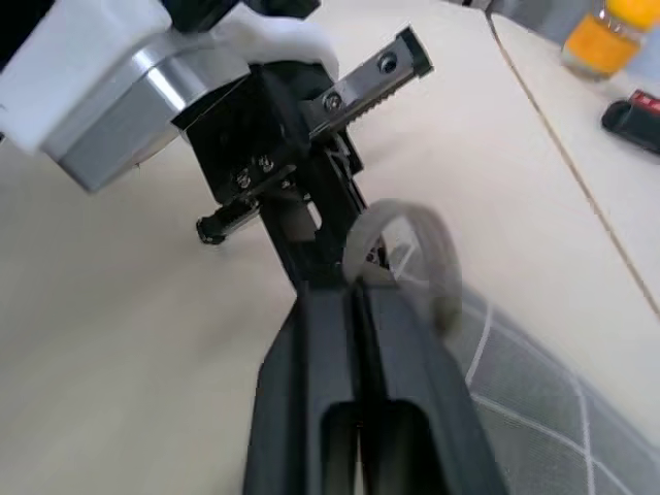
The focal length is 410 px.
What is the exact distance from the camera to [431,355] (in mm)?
65

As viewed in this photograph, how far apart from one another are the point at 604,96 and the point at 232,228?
0.528 m

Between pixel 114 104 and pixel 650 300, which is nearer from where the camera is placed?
pixel 114 104

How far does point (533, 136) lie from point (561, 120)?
0.071 metres

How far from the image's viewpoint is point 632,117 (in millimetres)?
412

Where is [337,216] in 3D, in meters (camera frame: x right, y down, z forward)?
(0.004, -0.010, 0.129)

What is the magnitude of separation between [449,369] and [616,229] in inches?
12.34

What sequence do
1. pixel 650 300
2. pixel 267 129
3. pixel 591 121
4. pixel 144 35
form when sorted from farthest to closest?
pixel 591 121 → pixel 650 300 → pixel 267 129 → pixel 144 35

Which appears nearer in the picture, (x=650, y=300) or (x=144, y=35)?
(x=144, y=35)

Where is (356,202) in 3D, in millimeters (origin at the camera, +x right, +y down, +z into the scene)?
(11, -14, 134)

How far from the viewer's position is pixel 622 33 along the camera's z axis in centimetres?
47.1

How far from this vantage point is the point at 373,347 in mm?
66

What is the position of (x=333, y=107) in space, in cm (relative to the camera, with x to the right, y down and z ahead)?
(0.3, -4.2, 12.3)

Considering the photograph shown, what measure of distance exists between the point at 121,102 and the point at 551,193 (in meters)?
0.315

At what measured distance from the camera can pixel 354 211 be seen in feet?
0.423

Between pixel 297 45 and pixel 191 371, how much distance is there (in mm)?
120

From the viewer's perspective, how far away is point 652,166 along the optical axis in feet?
1.302

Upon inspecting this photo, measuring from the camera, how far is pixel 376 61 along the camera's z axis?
0.117m

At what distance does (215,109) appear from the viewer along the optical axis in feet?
0.394

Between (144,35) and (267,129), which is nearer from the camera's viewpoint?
(144,35)

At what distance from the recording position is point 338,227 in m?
0.130

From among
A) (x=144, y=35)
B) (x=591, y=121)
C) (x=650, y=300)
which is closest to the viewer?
(x=144, y=35)

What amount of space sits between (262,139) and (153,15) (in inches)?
1.86
